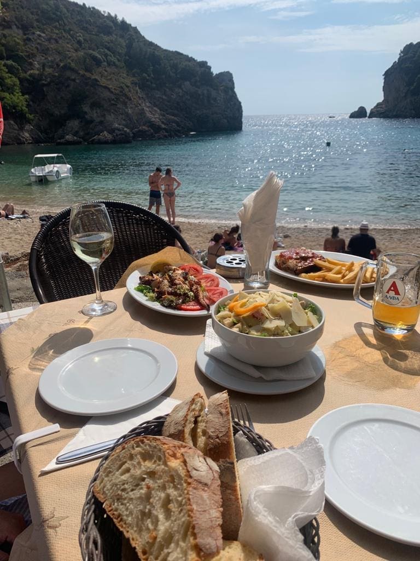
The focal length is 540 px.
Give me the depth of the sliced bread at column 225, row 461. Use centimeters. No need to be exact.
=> 49 centimeters
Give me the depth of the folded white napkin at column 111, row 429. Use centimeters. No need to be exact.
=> 66 centimeters
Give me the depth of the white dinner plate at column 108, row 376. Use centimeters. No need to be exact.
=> 76 centimeters
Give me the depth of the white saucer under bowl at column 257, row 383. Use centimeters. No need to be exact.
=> 73 centimeters
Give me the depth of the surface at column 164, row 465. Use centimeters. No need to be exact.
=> 47 centimeters
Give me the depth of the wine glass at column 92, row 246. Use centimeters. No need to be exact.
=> 94 centimeters
